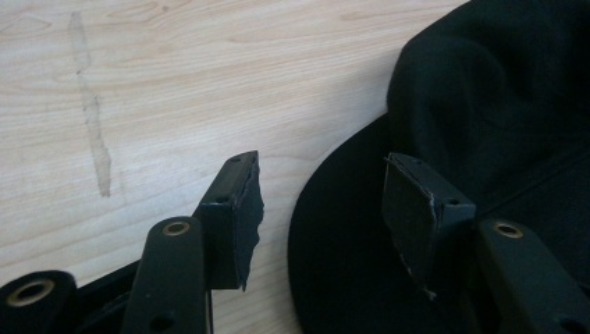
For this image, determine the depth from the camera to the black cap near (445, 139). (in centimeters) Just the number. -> 16.3
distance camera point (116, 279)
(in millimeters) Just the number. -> 66
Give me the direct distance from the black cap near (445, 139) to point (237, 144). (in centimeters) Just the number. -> 12.0
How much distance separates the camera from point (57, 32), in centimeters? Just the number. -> 20.9
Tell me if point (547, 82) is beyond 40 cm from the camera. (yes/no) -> No
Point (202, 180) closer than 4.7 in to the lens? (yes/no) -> No
